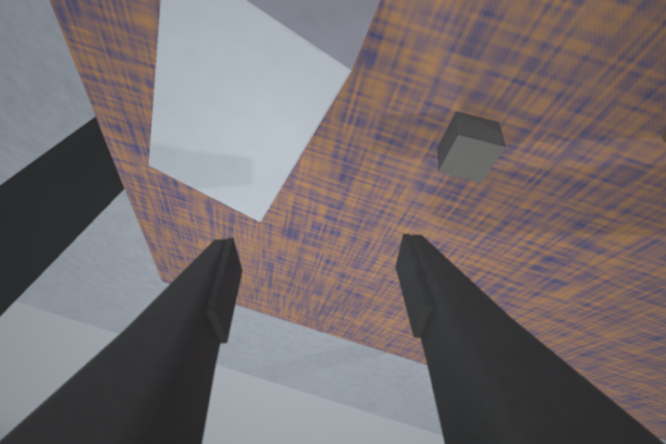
Tell me whether the jaws would still fall short of the box at (248, 90) once pushed 30 mm along their axis. True or false?
Answer: true
How far does the TCP still need to travel forward to reach the level of the cube at (470, 147)? Report lengths in mm.
Answer: 99 mm
How far left or right of the fingertips is the box at (248, 90)? Report lengths in mm.
Answer: left by 27 mm
Please find the distance between the surface at (158, 196) and the gripper's fingertips. Report lengths in mm.
Answer: 310 mm
Given the gripper's current pointing direction, how far ahead of the fingertips is the surface at (92, 24)? Report lengths in mm.
Answer: 189 mm
Along the direction of approach, how far does the surface at (588, 213) lie ahead of the tips? Report lengths in mm.
Answer: 106 mm
How far left/right must the TCP travel to sit in line with the cube at (470, 147)? Report lengths in mm.
Answer: right by 95 mm
Give the horizontal offset in the image from the fingertips to the surface at (588, 213). Report lengths in mm.
Answer: right by 209 mm
